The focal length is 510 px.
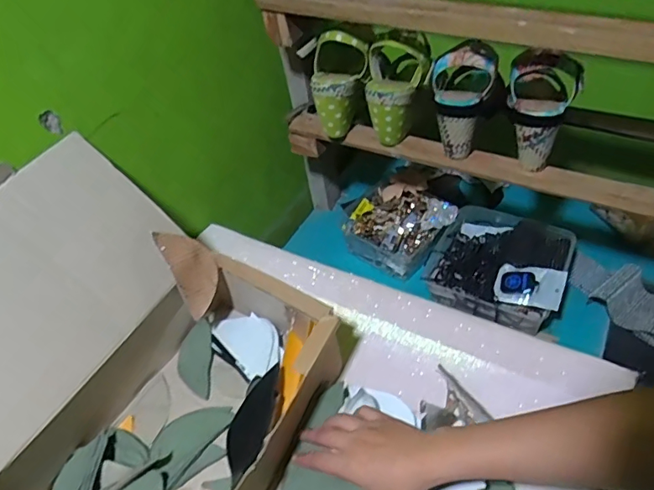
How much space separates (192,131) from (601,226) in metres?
0.71

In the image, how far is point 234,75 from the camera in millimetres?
783

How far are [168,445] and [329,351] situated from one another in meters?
0.20

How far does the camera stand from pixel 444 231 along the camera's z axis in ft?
2.72

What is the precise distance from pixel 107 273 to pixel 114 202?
3.01 inches

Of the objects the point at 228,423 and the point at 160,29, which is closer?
the point at 228,423

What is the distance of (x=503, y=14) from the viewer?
539 mm

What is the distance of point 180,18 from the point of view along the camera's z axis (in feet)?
2.27

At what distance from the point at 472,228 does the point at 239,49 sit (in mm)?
466

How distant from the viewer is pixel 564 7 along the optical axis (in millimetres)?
680

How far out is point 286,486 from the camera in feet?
1.73

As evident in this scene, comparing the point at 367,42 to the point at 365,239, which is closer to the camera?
the point at 367,42

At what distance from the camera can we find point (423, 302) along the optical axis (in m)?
0.65

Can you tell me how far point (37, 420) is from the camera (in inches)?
20.35

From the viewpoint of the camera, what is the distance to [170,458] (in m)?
0.57

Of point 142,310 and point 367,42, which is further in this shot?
point 367,42

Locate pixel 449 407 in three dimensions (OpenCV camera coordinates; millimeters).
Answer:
(134, 178, 551)

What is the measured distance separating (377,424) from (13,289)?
0.38 m

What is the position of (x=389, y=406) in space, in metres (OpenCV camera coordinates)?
(0.071, 0.184, 0.579)

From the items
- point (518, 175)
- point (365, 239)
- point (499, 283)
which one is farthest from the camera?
point (365, 239)

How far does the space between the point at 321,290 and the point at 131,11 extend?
415mm

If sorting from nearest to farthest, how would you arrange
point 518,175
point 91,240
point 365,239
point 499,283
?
1. point 91,240
2. point 518,175
3. point 499,283
4. point 365,239

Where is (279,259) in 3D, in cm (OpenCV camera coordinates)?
(-6.7, 2.1, 73.3)
